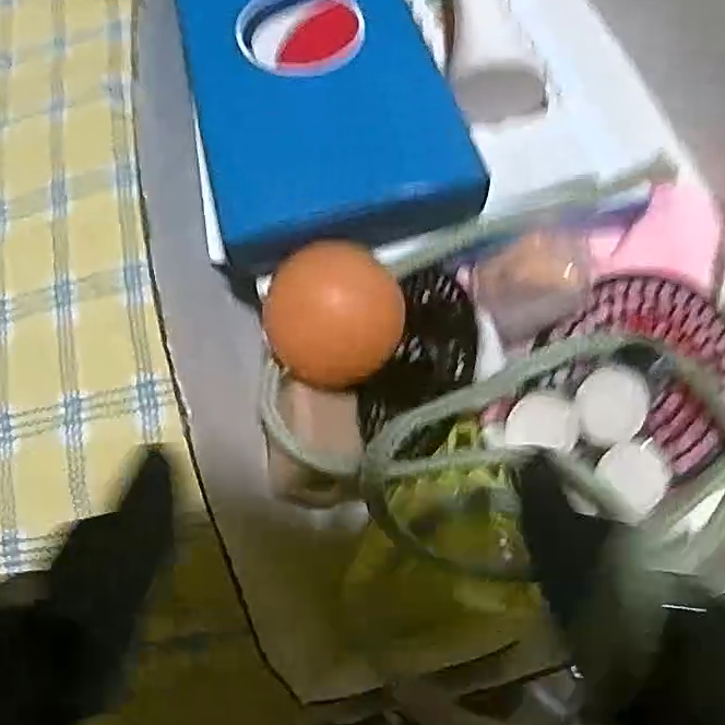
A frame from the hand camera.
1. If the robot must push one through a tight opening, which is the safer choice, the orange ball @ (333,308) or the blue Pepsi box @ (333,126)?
The orange ball.
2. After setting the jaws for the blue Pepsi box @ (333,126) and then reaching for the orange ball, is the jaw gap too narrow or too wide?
Too wide.
